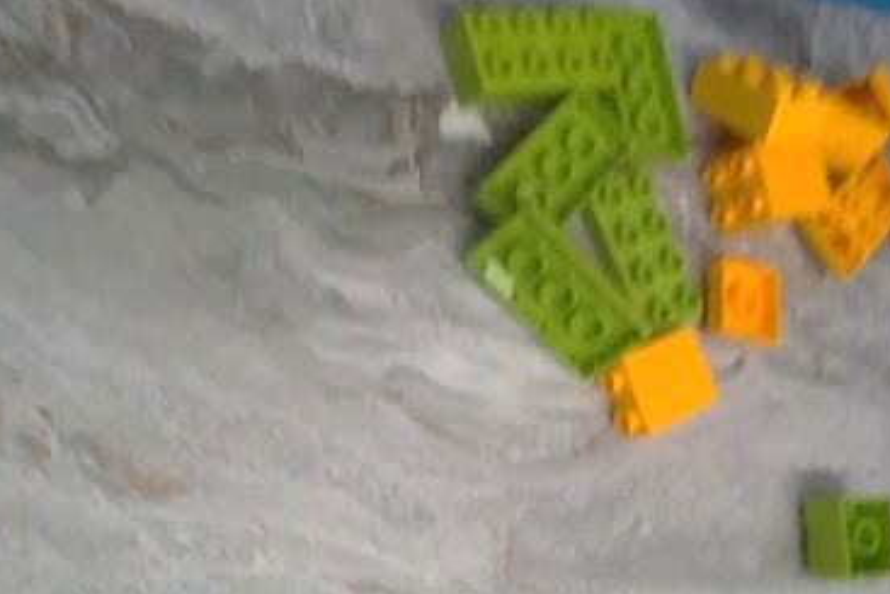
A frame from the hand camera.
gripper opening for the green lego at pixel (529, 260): 1.2 inches
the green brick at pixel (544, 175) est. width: 1.2 inches
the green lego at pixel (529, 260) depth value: 13.2 inches
